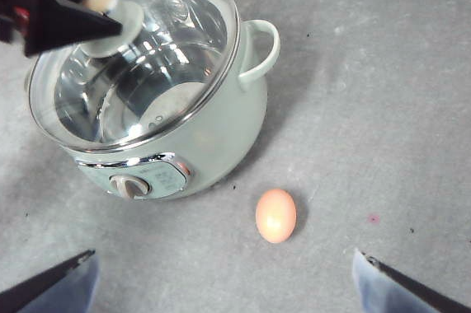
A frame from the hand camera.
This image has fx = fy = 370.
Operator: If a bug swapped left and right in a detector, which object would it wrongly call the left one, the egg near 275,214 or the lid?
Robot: the egg
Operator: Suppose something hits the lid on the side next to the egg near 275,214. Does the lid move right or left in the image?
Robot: left
